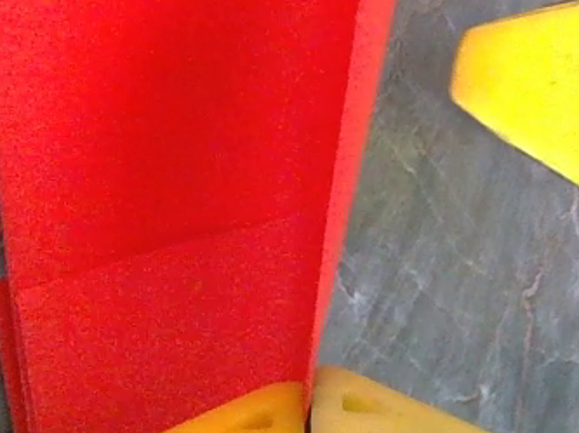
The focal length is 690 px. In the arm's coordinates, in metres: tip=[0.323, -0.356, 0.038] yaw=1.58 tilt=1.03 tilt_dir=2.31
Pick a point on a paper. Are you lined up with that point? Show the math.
Paper: at (179, 82)
Where the gripper would land if lowered vertically: (217, 391)
Error right in the image ~ -0.012 m
Error up in the image ~ 0.047 m
Image right, in the arm's axes = (cos(yaw), sin(yaw)) = (cos(1.58), sin(1.58)) = (-0.009, 1.000)
Image up, in the arm's axes = (-sin(yaw), cos(yaw)) = (-1.000, -0.009)
Move = error right * image right + error up * image up = -0.012 * (-0.009, 1.000) + 0.047 * (-1.000, -0.009) = (-0.047, -0.012) m
Goal = tip + move = (0.323, -0.356) + (-0.047, -0.012) = (0.276, -0.368) m
Distance to move = sqrt((-0.047)**2 + (-0.012)**2) = 0.049 m
Lined up (within 0.02 m)? 0.049 >= 0.02, so no
